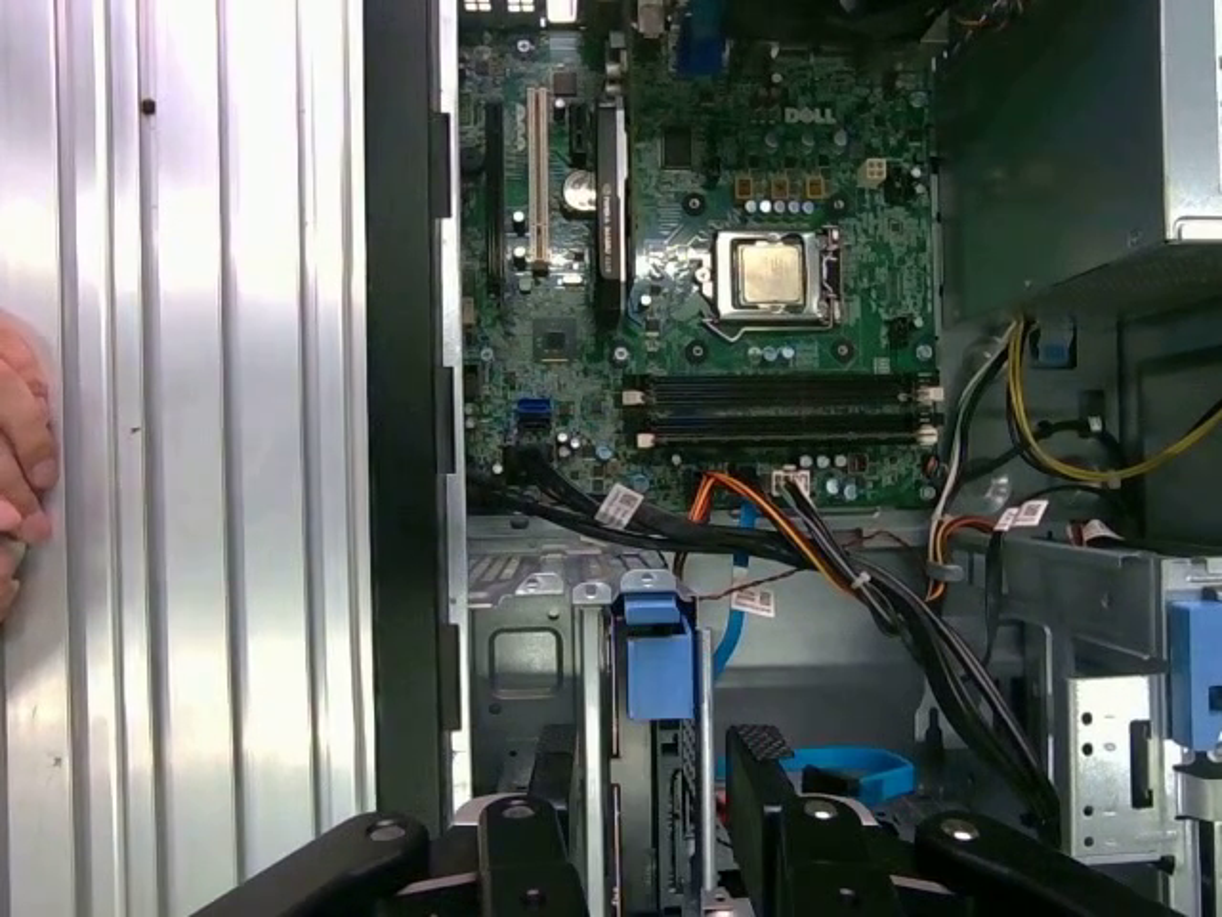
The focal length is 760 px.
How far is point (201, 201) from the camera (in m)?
0.390
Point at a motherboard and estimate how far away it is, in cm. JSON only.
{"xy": [697, 249], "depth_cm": 38.5}
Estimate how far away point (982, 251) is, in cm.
36.5
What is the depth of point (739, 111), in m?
0.388
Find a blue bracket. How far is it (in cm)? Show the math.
Pixel: (1194, 621)
Edge pixels: (1195, 600), (1195, 749)
Size in the image = 749 - 600 = 149 px
Actual size ≈ 4.7 cm
Depth = focal length × actual size / size in the image = 760 × 4.7 / 149 = 24.0 cm
